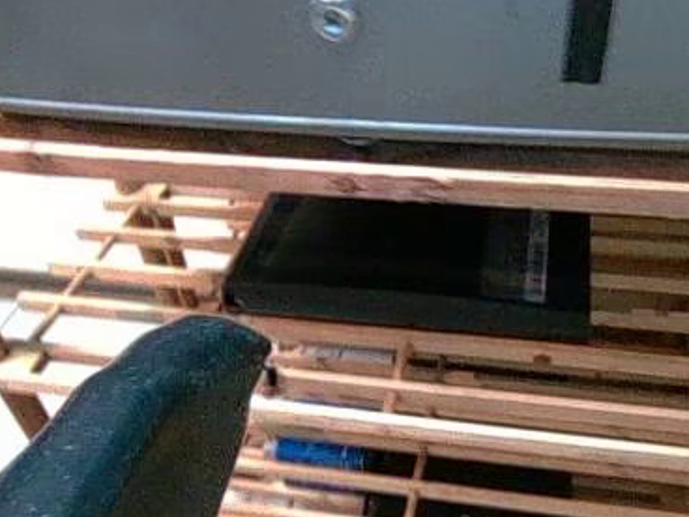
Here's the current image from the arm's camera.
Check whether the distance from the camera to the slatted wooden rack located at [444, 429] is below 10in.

no

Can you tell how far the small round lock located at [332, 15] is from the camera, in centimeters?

about 32.6cm

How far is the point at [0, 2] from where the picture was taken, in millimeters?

about 376mm

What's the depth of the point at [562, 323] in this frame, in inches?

about 18.5in

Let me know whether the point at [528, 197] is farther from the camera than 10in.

yes

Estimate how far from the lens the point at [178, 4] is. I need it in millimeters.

about 346mm

